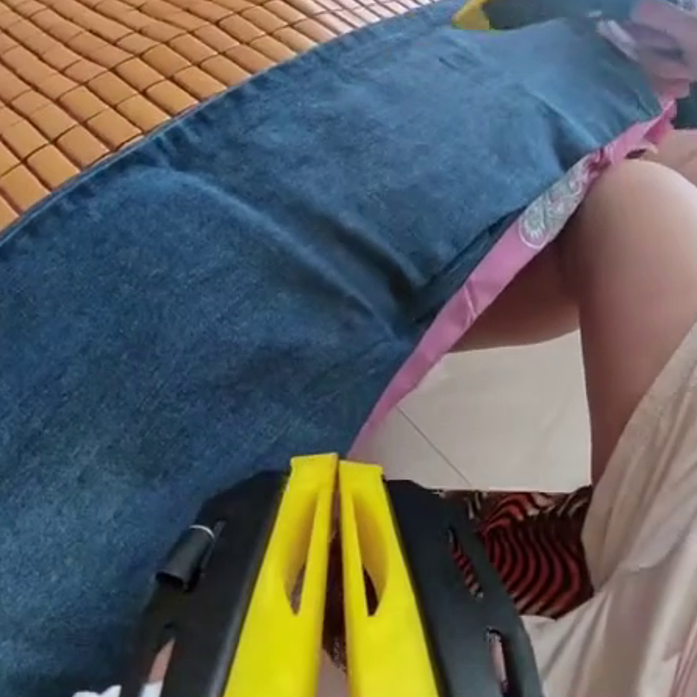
> quick q: the spot at (614,375) farther from cam than the spot at (86,250)? Answer yes or no.
Yes
> Which is closer to where the photo was taken from, the spot at (525,471) or the spot at (669,661)?
spot at (669,661)
> Which would the camera see as farther away: the spot at (375,358) or the spot at (46,427)?
spot at (375,358)
> how far is it the spot at (669,661) to the spot at (86,250)
Measure in cm. Digits only.
39.8
> In this picture, how far from the camera is the spot at (360,92), in cm? Digits only.
35.1
